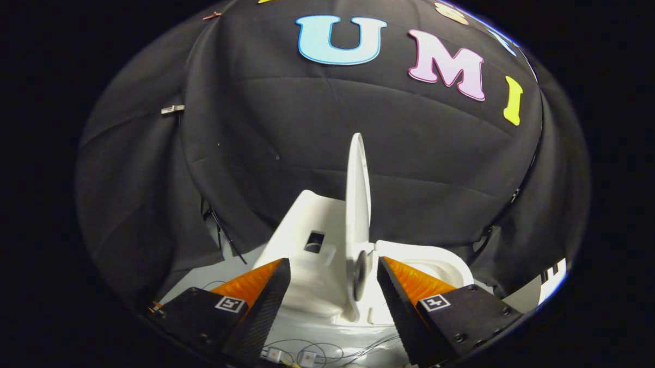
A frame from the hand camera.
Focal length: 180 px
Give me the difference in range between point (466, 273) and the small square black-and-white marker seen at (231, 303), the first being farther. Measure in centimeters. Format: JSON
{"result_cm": 36.5}
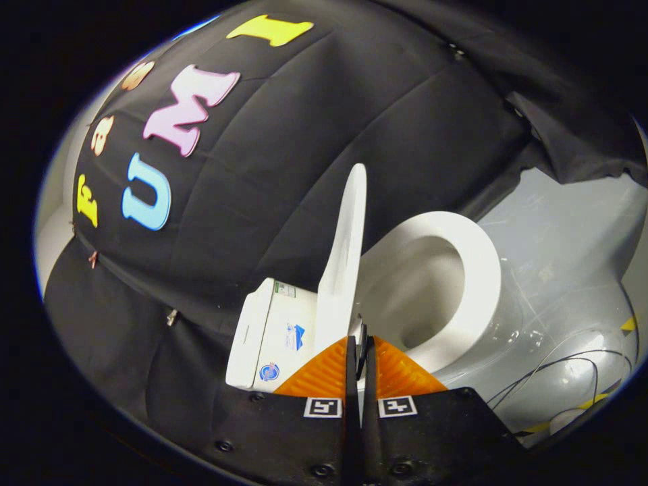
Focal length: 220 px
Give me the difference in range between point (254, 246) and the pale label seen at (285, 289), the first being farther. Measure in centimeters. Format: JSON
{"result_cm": 24.0}
